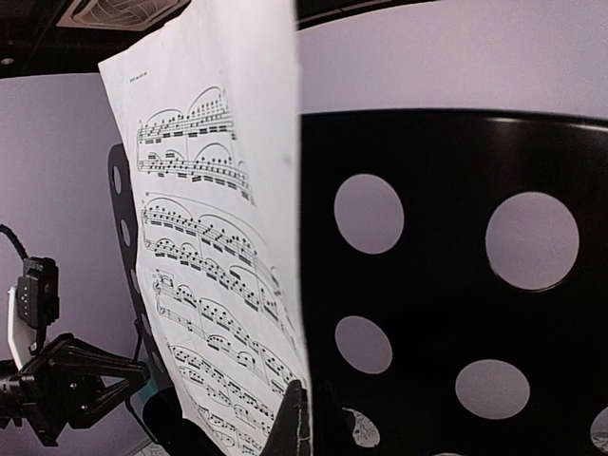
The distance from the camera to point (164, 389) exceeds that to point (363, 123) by 189 mm.
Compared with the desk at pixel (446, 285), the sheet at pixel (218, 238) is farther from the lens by 57 mm.
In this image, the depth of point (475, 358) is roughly 71 mm.
